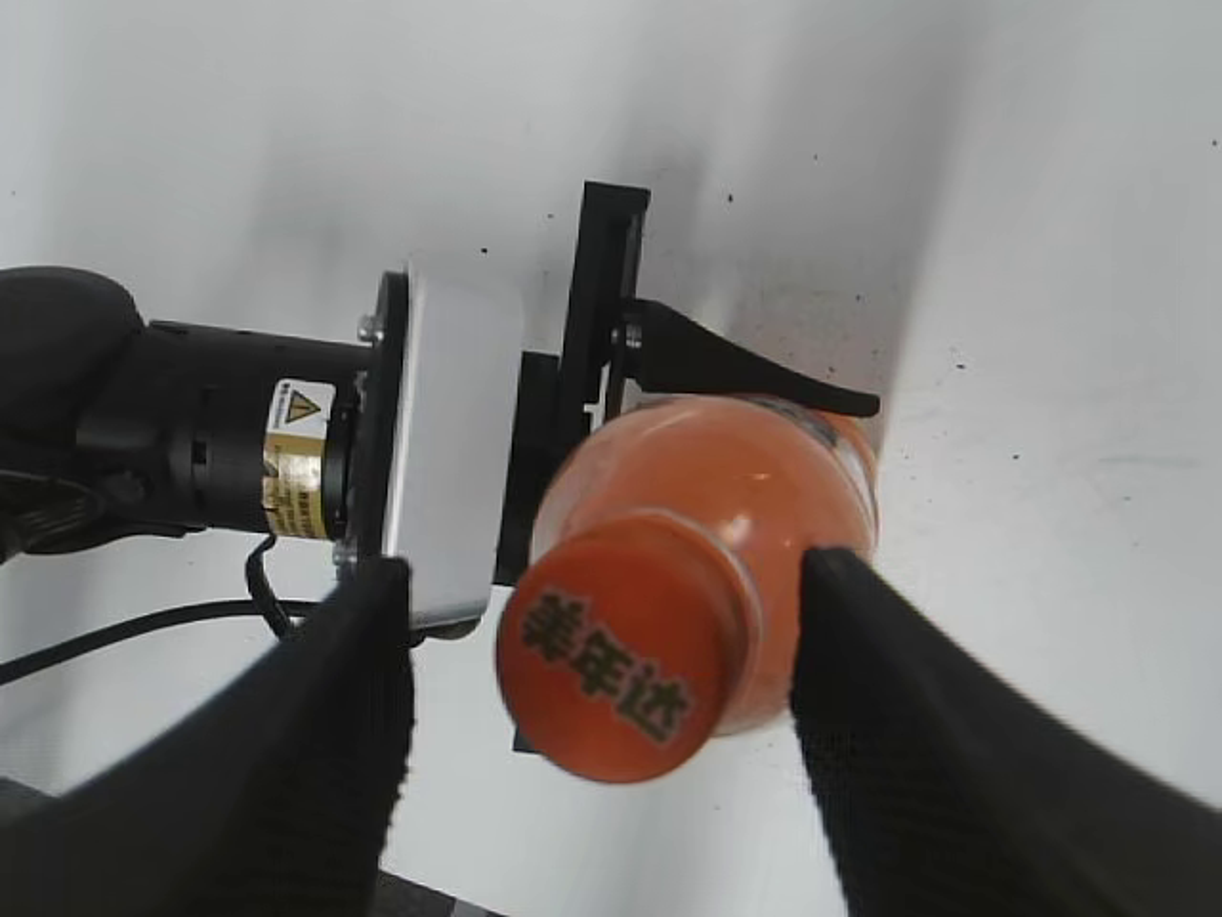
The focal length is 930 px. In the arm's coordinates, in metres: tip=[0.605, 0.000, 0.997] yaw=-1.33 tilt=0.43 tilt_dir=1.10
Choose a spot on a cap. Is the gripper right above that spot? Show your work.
Cap: pixel (623, 654)
Where the gripper would land: (606, 620)
Error right in the picture ~ 0.007 m
Error up in the picture ~ 0.001 m
Picture right, in the arm's axes = (cos(yaw), sin(yaw)) = (cos(-1.33), sin(-1.33)) = (0.238, -0.971)
Picture up, in the arm's axes = (-sin(yaw), cos(yaw)) = (0.971, 0.238)
Move = error right * picture right + error up * picture up = 0.007 * (0.238, -0.971) + 0.001 * (0.971, 0.238) = (0.003, -0.007) m
Goal = tip + move = (0.605, 0.000) + (0.003, -0.007) = (0.608, -0.007) m
Distance to move = sqrt(0.003**2 + (-0.007)**2) = 0.008 m
Lined up (within 0.02 m)? 0.008 < 0.02, so yes
